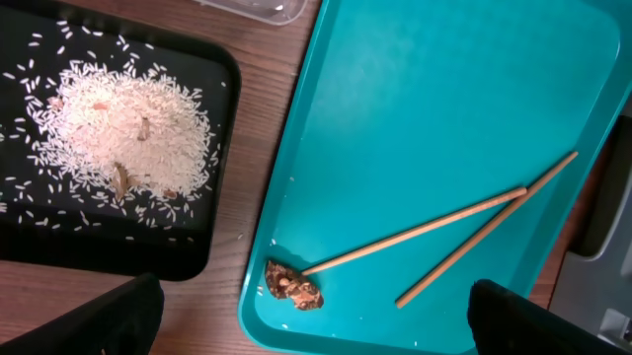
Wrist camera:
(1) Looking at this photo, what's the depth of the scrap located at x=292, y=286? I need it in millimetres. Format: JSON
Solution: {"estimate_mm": 297}
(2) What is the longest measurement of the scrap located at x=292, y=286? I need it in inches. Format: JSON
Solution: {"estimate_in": 2.5}
